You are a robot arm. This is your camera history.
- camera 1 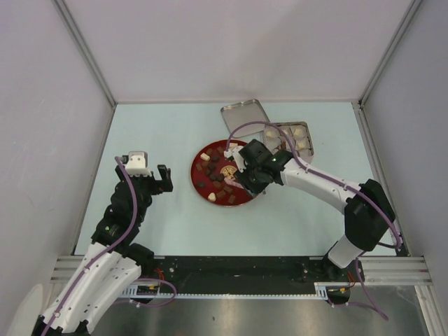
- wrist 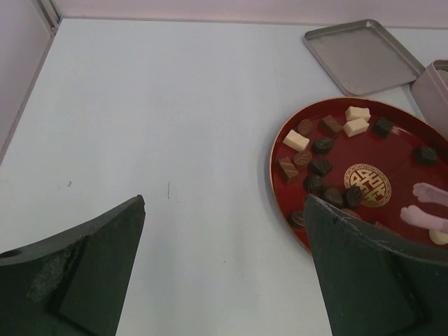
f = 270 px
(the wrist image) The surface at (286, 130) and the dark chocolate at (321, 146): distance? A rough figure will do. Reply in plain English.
Just about 6 centimetres.
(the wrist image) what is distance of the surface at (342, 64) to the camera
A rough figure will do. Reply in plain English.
About 53 centimetres.
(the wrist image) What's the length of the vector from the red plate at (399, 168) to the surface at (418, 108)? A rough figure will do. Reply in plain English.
My estimate is 15 centimetres.
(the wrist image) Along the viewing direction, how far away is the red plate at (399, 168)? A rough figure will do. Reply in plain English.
That's 42 centimetres.
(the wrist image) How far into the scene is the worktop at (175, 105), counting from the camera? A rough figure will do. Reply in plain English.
I'd estimate 46 centimetres.
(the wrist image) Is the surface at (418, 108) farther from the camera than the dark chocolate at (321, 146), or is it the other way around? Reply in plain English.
The surface at (418, 108), I'd say.
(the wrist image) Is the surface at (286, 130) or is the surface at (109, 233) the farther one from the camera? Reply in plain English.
I think the surface at (286, 130).
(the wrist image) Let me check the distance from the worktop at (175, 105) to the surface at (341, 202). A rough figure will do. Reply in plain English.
Close to 30 centimetres.
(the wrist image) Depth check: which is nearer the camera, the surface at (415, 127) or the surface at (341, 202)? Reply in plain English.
the surface at (341, 202)
